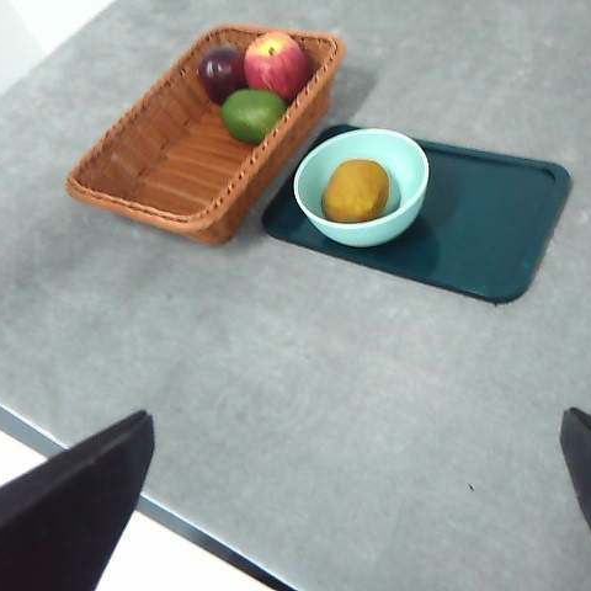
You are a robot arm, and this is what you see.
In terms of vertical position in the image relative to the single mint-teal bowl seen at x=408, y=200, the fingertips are further down.
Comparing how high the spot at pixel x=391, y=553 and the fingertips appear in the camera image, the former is lower.
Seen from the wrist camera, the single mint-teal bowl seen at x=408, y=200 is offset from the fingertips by 4.7 centimeters to the right.
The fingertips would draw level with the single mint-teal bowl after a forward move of 39.9 centimeters.
